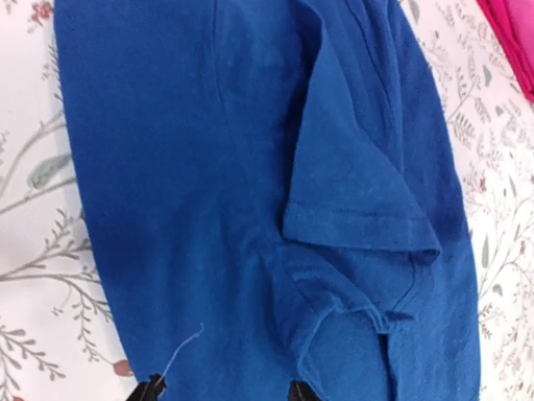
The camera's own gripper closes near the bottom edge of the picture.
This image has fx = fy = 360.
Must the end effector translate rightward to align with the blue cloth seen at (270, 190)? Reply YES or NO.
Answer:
YES
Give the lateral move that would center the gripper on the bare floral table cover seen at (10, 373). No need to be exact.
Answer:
left: 10 centimetres
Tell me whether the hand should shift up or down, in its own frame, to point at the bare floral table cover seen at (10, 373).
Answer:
down
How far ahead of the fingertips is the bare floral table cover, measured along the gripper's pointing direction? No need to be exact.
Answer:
around 3 centimetres
